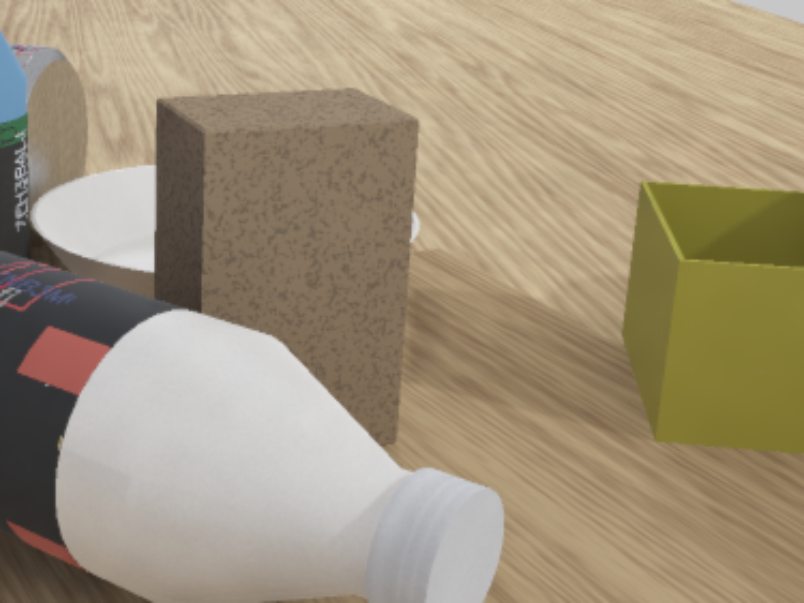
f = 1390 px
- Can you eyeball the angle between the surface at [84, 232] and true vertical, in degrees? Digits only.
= 38
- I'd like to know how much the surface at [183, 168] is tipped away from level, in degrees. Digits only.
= 90
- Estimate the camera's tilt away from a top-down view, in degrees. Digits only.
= 70
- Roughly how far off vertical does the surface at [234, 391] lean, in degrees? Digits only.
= 59
